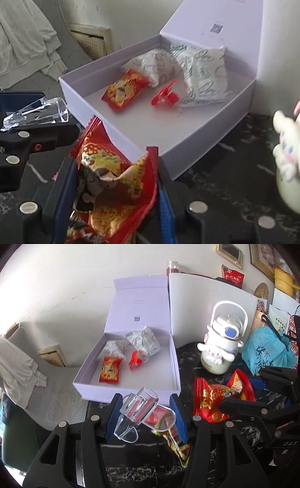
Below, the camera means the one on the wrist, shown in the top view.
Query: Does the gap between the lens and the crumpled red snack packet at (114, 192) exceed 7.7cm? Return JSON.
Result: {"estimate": true}
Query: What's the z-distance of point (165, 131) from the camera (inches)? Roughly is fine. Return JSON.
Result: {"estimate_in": 13}
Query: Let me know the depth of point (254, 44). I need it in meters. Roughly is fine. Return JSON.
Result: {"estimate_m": 0.33}
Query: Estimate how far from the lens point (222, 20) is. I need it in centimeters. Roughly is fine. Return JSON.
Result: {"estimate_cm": 38}
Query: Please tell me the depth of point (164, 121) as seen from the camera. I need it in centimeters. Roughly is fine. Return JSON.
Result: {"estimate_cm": 34}
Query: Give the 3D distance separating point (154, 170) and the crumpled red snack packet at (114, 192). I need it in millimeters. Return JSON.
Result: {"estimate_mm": 21}
